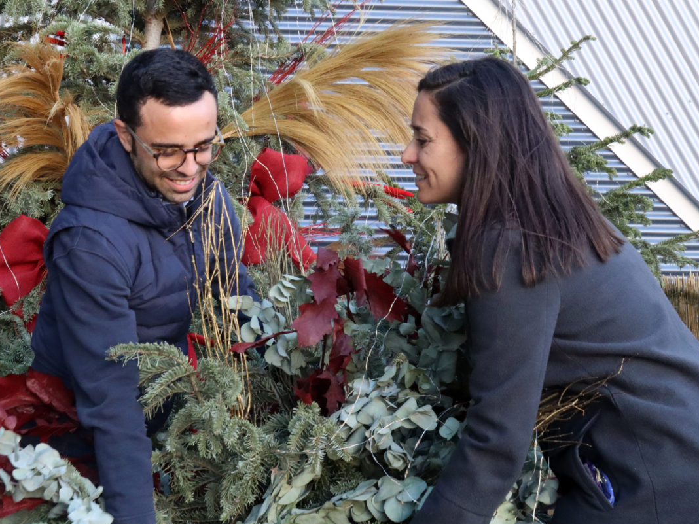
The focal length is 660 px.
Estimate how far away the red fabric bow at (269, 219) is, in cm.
199.1
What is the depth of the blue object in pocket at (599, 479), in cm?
106.6
